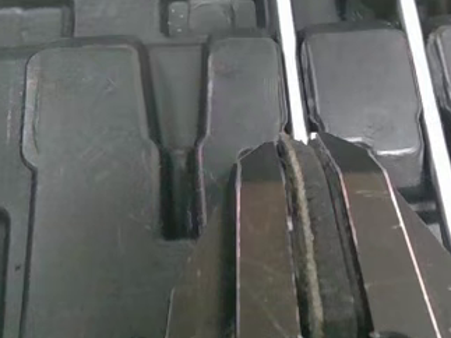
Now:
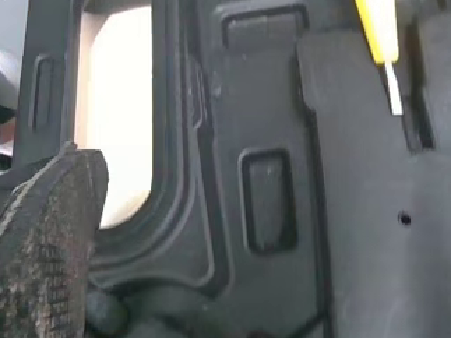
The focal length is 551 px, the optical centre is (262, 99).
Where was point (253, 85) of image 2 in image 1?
out of view
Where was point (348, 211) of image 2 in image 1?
[61, 327]
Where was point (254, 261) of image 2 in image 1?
out of view
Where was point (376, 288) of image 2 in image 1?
out of view
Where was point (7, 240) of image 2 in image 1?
on the gripper
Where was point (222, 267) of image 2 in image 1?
out of view
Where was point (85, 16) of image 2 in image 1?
out of view
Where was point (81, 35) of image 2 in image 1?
out of view
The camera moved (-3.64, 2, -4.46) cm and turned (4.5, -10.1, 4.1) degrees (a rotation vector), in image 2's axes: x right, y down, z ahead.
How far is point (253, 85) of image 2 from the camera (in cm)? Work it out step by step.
In image 1: out of view, so can't triangulate
Estimated depth ~ 16.9 cm
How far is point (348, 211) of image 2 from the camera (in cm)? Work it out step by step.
In image 1: (61, 327)
Lens distortion: small
Corrected for the turn = (61, 327) rotated by (-4.5, 10.1, -4.1) degrees = (178, 378)
Disparity in x = 178 - 348 = -170 px
Pixels from centre = 178 - 262 = -84 px
Depth = (focal length * move right - pixels from centre * move ahead) / disparity = (551 * (-3.64) - (-84) * (-4.46)) / (-170) = (-2005.64 - 374.64) / (-170) = -2380.28 / (-170) = 14.0 cm
